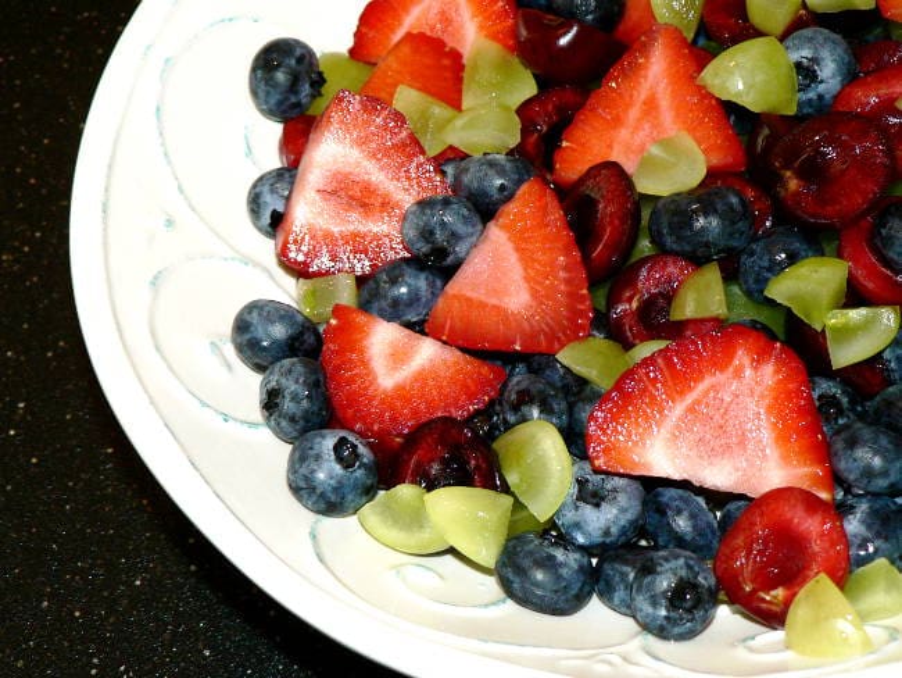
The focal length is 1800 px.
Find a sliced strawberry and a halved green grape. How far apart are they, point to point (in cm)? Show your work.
Sliced strawberry: pixel (713, 417), depth ≈ 27.6 cm
Halved green grape: pixel (536, 466), depth ≈ 27.3 cm
Offset in the image plane ≈ 2.8 cm
Depth offset = 27.6 - 27.3 = 0.3 cm
Total distance = √(offset in the image plane² + depth offset²) = √(2.8² + 0.3²) = 2.8 cm
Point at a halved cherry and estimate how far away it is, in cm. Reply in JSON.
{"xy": [602, 217], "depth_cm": 28.8}
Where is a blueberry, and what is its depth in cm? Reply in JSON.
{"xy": [702, 222], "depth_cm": 28.5}
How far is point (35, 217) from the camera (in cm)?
36.8
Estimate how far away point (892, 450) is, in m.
0.267
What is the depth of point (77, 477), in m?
0.334
